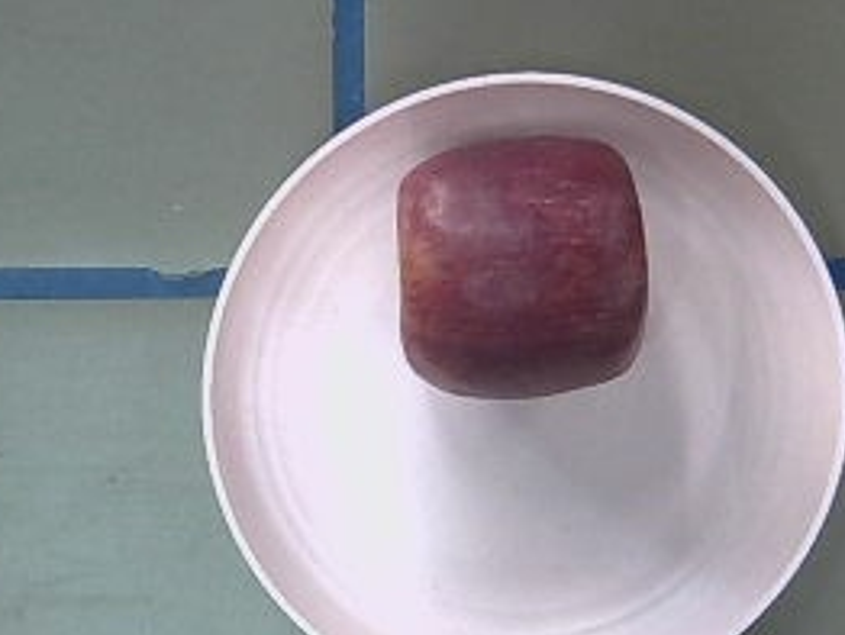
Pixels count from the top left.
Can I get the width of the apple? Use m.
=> 0.065 metres
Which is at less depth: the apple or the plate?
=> the apple
